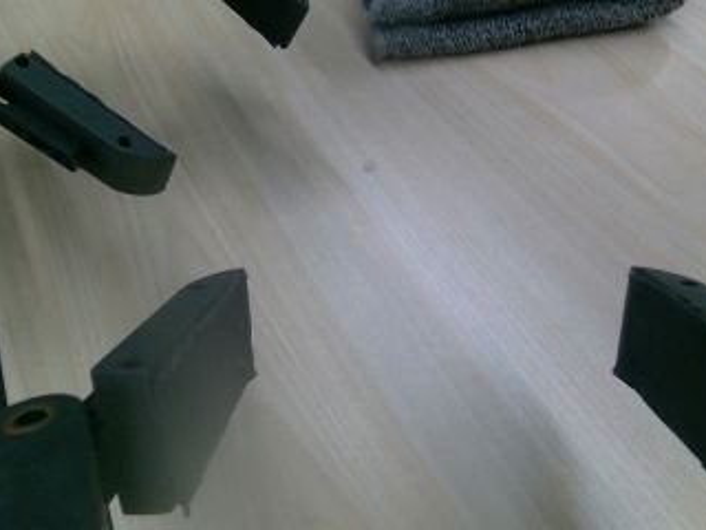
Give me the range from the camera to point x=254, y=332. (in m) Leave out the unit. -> 0.167
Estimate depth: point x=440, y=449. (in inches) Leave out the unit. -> 5.4
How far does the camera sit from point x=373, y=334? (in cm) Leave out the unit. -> 15.8
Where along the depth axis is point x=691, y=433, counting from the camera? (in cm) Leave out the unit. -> 7.6
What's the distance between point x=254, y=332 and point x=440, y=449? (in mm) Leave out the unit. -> 72
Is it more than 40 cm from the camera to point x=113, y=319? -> no
